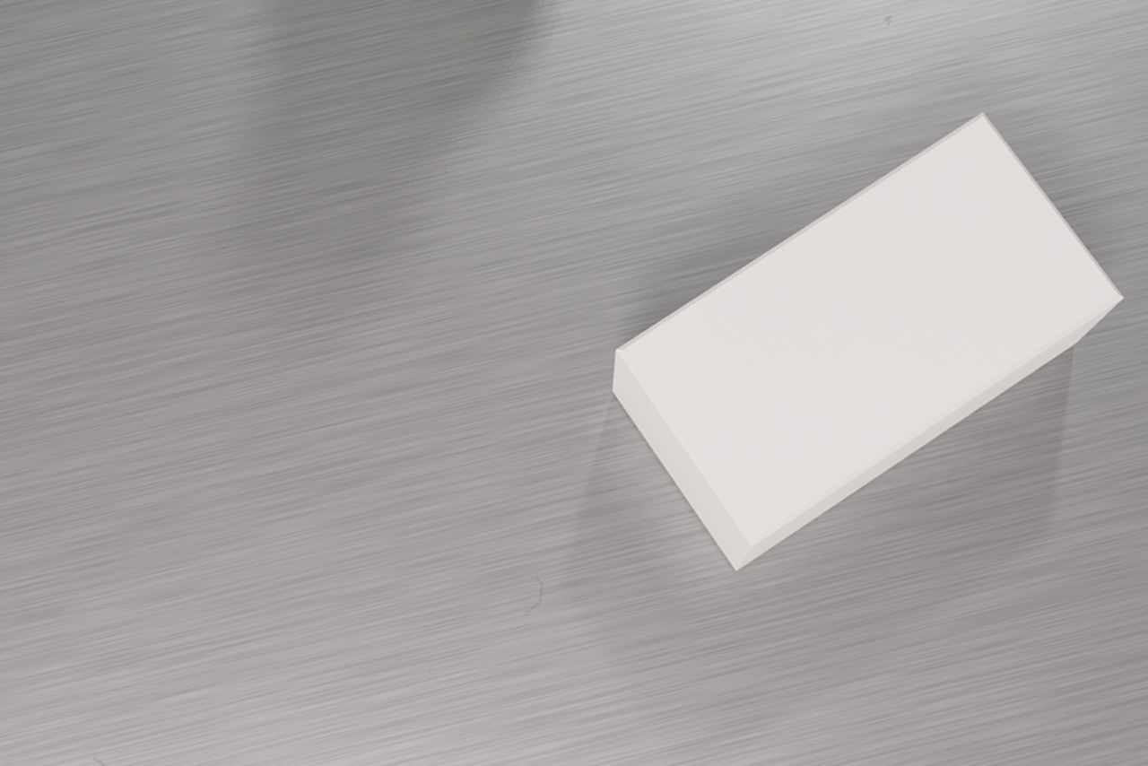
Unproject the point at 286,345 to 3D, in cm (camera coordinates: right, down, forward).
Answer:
(-5.2, -0.7, 33.8)

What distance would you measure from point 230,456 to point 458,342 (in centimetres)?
4.6

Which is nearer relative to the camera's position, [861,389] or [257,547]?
[861,389]

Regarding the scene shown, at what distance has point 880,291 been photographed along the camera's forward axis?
12.10 inches

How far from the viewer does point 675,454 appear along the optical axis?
12.33 inches

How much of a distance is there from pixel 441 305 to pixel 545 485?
38mm

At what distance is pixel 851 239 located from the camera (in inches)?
12.17

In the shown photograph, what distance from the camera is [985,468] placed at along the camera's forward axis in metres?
0.33

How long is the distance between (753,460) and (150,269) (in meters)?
0.12

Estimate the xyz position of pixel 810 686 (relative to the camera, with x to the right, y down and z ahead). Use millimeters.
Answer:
(41, 53, 325)

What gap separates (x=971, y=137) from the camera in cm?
31.3

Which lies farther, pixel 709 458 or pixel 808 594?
pixel 808 594

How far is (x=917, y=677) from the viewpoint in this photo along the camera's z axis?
32.5 cm

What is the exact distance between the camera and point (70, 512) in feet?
1.09

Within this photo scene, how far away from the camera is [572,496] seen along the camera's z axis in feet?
1.09

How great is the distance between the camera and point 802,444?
30.1 cm

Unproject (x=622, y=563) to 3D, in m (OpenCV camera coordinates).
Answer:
(0.009, 0.032, 0.329)

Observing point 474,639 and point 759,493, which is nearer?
point 759,493

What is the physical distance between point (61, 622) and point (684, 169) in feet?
0.45

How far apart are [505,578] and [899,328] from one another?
0.267 ft

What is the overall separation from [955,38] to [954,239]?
0.06 metres
